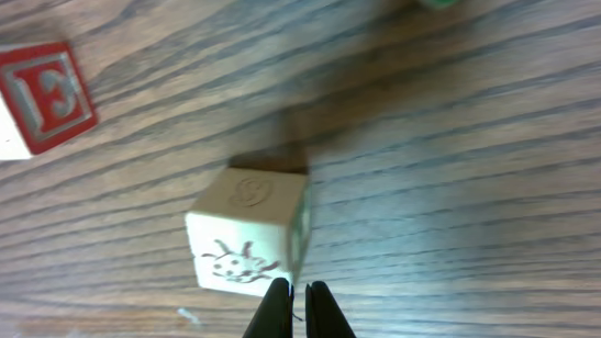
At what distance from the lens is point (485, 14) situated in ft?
0.294

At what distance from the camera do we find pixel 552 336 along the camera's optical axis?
0.133 m

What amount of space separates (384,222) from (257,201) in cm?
4.6

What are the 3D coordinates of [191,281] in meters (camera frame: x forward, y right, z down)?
(0.161, -0.049, 0.051)

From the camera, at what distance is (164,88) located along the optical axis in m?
0.119

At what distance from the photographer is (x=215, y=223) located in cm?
10.6

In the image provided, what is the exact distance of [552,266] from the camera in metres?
0.119

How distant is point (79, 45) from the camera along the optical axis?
118mm

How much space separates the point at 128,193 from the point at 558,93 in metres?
0.151

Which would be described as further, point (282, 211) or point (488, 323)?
point (488, 323)

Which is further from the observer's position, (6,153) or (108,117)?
(108,117)

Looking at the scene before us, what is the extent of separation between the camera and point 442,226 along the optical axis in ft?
0.396

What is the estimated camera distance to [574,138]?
0.324ft

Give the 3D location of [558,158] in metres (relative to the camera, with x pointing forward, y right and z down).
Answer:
(0.102, 0.076, -0.003)

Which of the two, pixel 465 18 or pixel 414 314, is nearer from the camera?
pixel 465 18

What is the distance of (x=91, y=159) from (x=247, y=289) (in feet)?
0.268

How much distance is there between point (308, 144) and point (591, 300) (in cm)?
11.3

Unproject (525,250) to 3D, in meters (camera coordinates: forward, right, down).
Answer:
(0.118, 0.076, 0.028)

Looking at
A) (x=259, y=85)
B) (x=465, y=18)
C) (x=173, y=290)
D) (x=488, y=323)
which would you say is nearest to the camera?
(x=465, y=18)

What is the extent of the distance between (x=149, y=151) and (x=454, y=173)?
0.349 ft

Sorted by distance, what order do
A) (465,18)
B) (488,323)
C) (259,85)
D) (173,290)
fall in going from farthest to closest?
1. (173,290)
2. (488,323)
3. (259,85)
4. (465,18)

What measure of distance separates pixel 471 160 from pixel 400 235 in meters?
0.036

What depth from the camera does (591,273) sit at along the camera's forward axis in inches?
4.60
